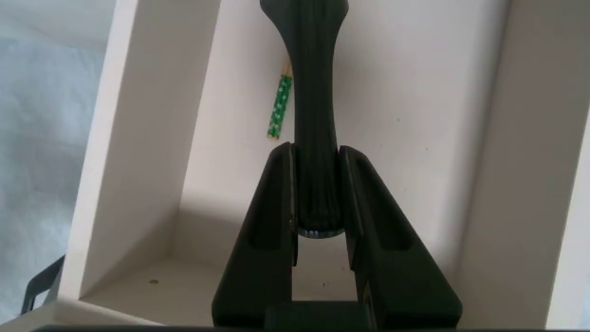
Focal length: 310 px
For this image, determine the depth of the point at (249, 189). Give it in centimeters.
approximately 37.2 cm
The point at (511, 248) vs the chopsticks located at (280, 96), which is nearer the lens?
the point at (511, 248)
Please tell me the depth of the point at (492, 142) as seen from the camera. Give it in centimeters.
approximately 31.5 cm
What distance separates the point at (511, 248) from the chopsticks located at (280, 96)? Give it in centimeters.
approximately 27.2 cm
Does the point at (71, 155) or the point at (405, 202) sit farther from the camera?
the point at (71, 155)
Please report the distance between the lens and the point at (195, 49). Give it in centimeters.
approximately 33.8 cm
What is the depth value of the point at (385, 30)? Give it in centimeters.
approximately 35.9 cm
